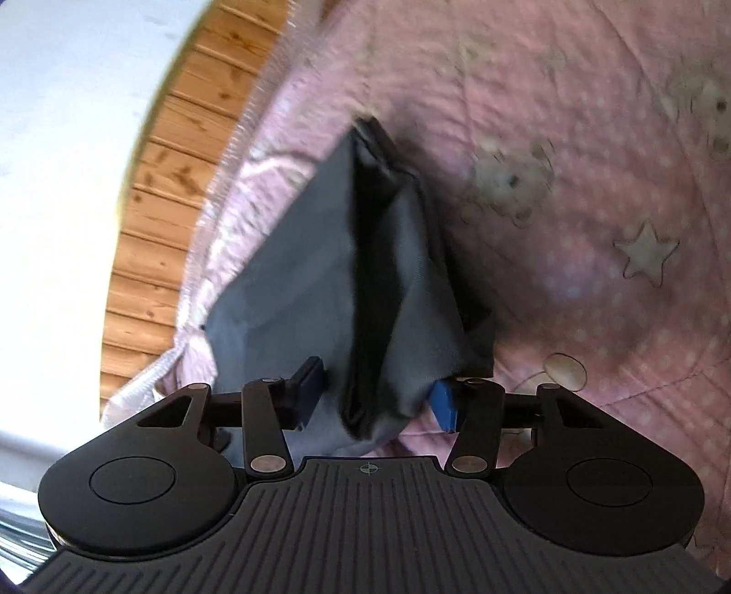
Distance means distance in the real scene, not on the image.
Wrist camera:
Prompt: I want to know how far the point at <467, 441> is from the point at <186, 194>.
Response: 557 millimeters

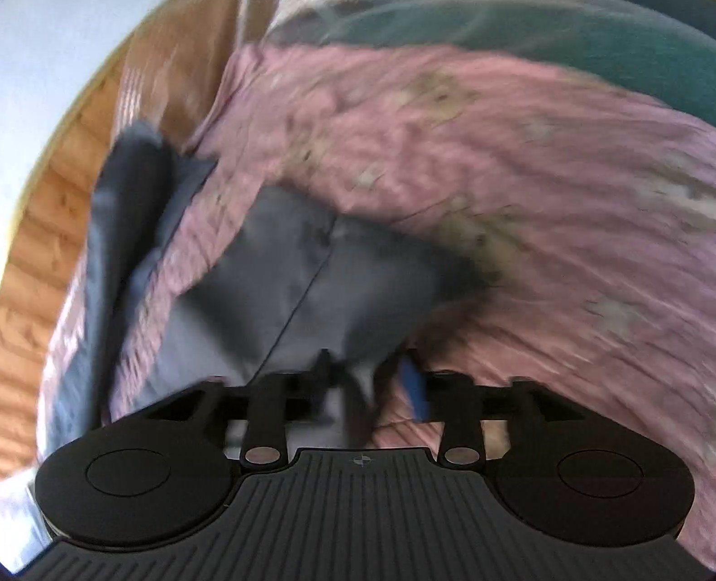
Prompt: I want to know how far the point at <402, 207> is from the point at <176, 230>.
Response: 284 millimeters

